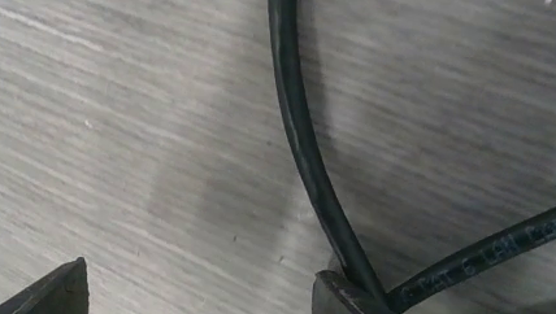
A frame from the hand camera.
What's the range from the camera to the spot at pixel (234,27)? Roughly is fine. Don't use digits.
one hundred forty-four millimetres

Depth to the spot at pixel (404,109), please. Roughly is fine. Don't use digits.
one hundred thirty-five millimetres

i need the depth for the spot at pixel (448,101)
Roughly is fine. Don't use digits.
one hundred thirty-one millimetres

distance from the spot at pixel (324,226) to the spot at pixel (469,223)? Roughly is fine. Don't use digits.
thirty-four millimetres

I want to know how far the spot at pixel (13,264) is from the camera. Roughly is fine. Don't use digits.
two hundred three millimetres

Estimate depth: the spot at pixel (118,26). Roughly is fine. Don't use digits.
one hundred fifty-six millimetres

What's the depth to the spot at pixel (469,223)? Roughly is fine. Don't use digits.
one hundred thirty-six millimetres

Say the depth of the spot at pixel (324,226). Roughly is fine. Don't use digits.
one hundred forty-four millimetres

